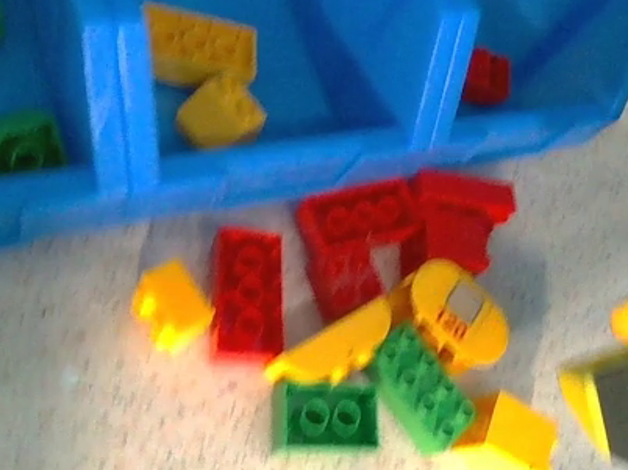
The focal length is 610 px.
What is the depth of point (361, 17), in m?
0.324
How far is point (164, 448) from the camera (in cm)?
27.4
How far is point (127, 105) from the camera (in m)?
0.226
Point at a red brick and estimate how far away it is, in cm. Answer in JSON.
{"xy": [486, 74], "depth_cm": 40.6}
